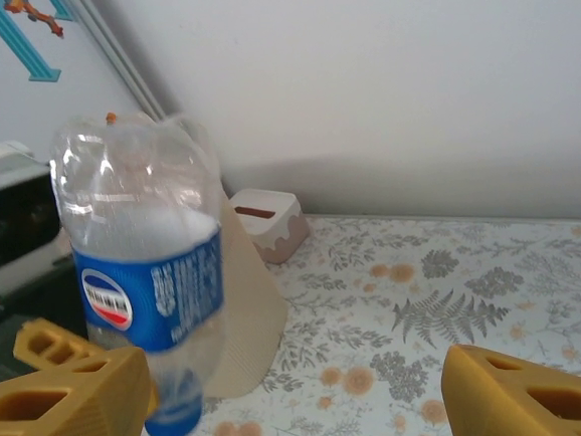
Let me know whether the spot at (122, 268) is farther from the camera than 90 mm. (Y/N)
Y
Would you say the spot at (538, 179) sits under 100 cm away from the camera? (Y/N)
Y
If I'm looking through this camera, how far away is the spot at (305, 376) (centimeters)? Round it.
about 58 cm
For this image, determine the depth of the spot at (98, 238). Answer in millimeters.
about 143 mm
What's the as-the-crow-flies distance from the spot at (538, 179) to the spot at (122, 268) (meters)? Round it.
about 0.65 m
